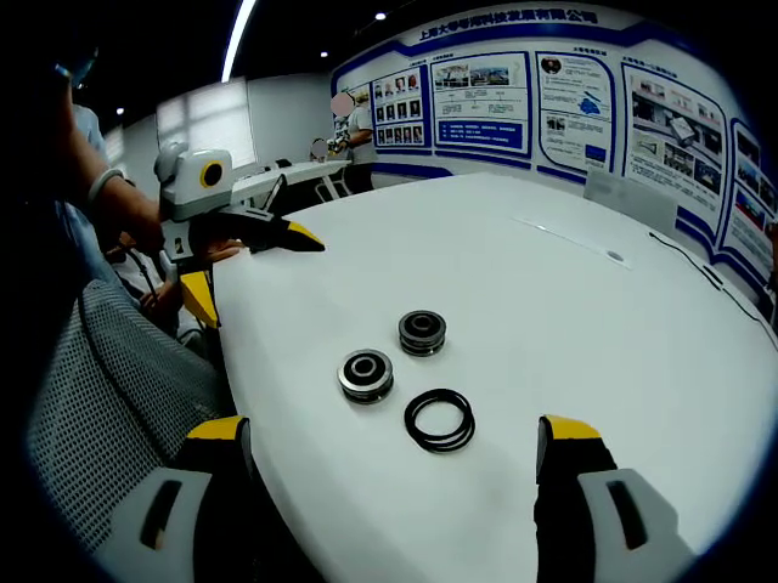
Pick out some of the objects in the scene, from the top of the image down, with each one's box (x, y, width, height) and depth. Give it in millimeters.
1. blue white wall poster: [432, 52, 99, 103]; 1744 mm
2. blue white wall poster: [372, 67, 53, 81]; 2438 mm
3. blue white wall poster: [348, 84, 25, 25]; 2805 mm
4. metal bearing: [399, 310, 47, 46]; 210 mm
5. metal bearing: [338, 349, 56, 55]; 175 mm
6. black rubber ring: [404, 389, 71, 64]; 148 mm

